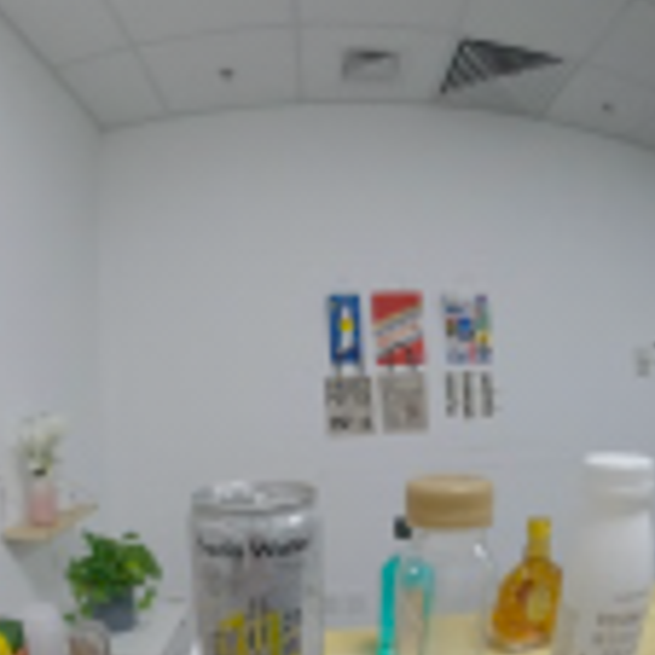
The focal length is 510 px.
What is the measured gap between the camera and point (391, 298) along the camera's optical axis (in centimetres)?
206.1

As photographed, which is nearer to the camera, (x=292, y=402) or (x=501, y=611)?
(x=501, y=611)

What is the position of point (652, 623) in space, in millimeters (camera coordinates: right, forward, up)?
(274, 286, -205)

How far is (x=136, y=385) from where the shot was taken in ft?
6.436

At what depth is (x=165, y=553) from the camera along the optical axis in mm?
1867

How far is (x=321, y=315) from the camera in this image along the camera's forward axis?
6.685 ft

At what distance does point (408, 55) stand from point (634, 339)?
159.9cm

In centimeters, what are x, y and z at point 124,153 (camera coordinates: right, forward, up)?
(-87.9, 211.7, 84.6)

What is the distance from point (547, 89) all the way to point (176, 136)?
5.641 ft

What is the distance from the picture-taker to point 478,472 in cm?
198.3

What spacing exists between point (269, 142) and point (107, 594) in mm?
1886

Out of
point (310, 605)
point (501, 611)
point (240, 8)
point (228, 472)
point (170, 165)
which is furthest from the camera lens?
point (170, 165)

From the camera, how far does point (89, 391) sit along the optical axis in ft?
6.022

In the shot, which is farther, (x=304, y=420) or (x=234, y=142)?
(x=234, y=142)

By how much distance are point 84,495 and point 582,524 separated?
185.7 centimetres

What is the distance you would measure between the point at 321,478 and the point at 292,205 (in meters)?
1.128

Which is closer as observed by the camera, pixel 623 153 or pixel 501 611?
pixel 501 611

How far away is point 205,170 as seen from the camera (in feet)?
6.939

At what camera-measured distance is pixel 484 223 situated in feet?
7.026

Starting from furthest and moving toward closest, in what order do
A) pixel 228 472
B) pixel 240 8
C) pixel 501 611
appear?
pixel 228 472, pixel 240 8, pixel 501 611

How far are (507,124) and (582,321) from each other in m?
0.993

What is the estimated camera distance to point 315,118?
2.180 metres

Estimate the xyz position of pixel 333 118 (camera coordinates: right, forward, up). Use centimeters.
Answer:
(6.1, 218.4, 96.4)
